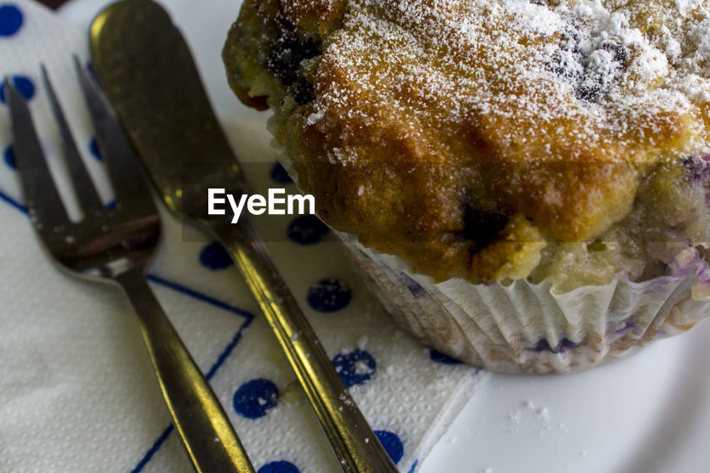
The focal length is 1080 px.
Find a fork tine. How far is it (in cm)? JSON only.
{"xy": [32, 163], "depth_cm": 19.5}
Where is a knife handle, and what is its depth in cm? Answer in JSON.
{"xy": [340, 416], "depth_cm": 16.2}
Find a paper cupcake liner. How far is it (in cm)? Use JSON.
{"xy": [562, 317], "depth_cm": 15.4}
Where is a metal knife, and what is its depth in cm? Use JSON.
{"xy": [185, 184], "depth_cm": 19.3}
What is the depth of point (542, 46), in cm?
14.9
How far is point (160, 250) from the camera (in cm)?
18.9
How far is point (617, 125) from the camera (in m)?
0.142
